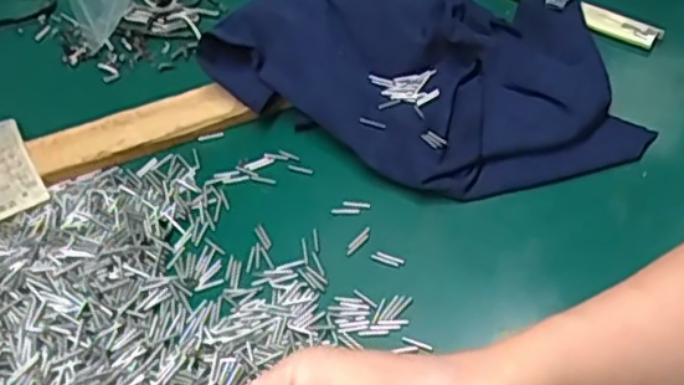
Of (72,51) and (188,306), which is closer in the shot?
(188,306)

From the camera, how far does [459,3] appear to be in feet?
1.684

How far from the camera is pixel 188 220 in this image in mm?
474

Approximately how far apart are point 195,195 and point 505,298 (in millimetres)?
209

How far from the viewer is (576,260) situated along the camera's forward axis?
421 mm

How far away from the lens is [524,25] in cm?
52.4

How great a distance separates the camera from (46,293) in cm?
43.7

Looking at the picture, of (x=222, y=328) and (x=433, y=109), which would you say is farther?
(x=433, y=109)

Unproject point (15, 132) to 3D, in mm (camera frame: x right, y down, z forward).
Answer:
(-220, -41, 523)

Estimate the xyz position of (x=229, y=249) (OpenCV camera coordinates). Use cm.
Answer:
(-6.8, 3.4, 45.8)

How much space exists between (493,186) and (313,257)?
0.118 m

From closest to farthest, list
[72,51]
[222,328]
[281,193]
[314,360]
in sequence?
[314,360] → [222,328] → [281,193] → [72,51]

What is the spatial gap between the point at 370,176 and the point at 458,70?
9.7 cm

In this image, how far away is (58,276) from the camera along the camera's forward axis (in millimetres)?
443

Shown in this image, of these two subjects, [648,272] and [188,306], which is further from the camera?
[188,306]

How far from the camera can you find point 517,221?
17.11 inches

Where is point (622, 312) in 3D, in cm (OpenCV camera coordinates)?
(12.5, 5.4, 31.7)

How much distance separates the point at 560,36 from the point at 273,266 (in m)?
0.258

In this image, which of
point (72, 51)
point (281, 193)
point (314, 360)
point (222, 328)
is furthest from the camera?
point (72, 51)

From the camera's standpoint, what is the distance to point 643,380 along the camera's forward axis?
315 mm

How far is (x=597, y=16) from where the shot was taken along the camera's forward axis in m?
0.517

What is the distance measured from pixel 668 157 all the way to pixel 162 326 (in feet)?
1.049

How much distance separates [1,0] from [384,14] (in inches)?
13.20
